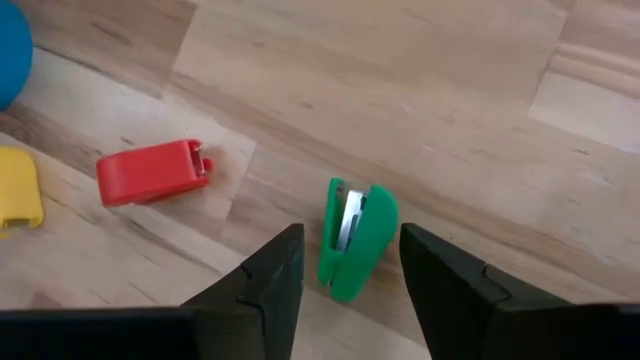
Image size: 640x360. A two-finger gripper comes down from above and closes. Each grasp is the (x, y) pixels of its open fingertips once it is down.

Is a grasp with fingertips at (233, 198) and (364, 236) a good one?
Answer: No

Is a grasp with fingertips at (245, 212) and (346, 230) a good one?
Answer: No

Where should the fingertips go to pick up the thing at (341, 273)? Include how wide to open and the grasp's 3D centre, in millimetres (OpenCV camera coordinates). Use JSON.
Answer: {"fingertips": [[298, 222], [420, 253]], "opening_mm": 45, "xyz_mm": [11, 21, 116]}

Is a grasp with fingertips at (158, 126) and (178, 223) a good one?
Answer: Yes

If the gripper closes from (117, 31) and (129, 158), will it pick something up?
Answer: No

